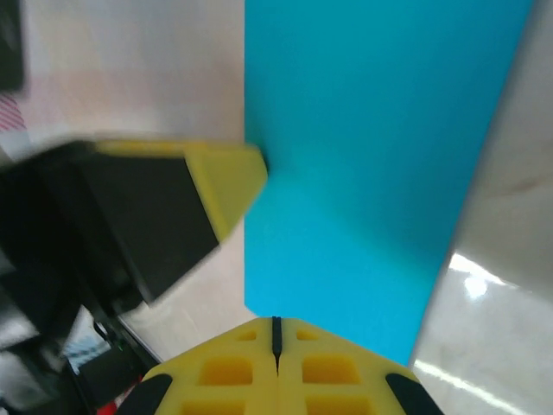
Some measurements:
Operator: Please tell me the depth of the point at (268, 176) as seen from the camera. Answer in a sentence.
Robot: The distance between the lens and the point at (268, 176) is 148 millimetres.
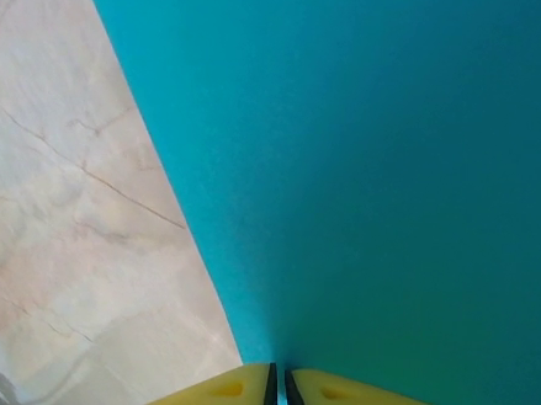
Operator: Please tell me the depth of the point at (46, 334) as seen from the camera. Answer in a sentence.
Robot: The distance between the lens and the point at (46, 334) is 190 millimetres.
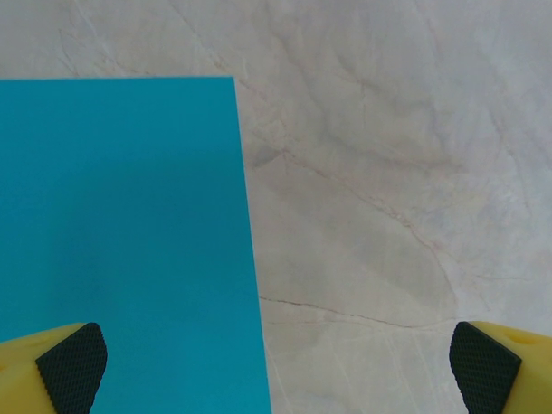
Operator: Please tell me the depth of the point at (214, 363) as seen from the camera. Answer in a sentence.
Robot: The distance between the lens and the point at (214, 363) is 117 millimetres.
